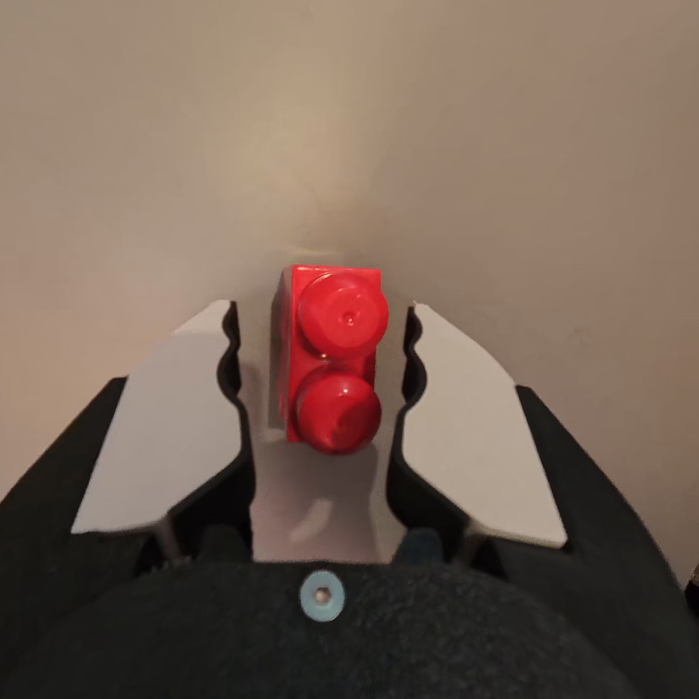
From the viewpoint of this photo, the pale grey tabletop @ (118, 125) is 15.1 centimetres away.
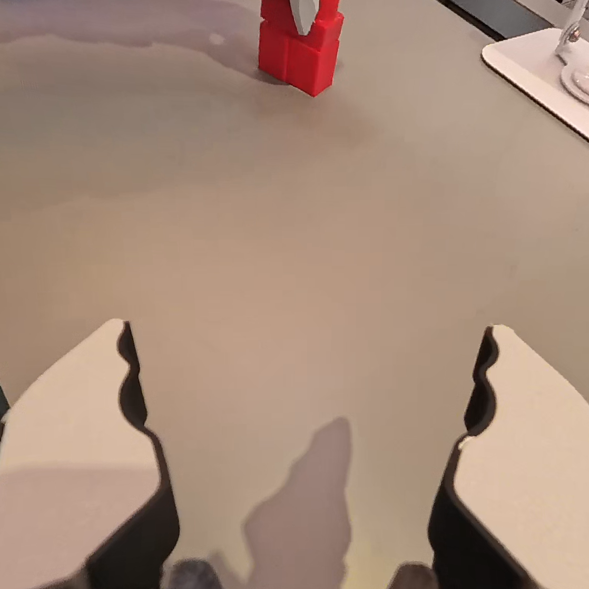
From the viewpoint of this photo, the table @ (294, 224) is 31.8 centimetres away.
